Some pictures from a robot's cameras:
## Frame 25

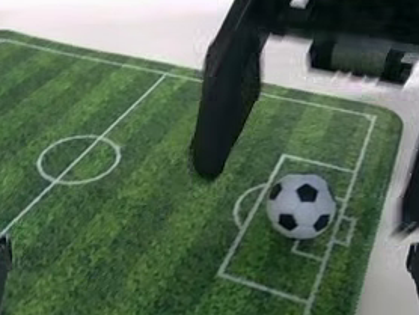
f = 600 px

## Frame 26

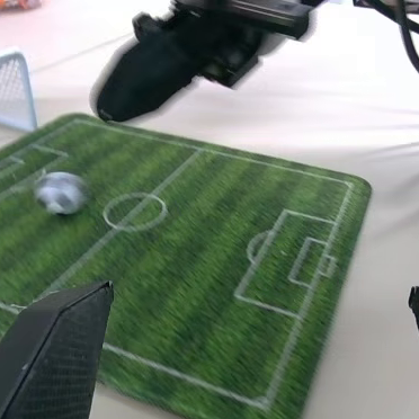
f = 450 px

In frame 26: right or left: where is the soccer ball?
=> left
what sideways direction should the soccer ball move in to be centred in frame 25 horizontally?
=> left
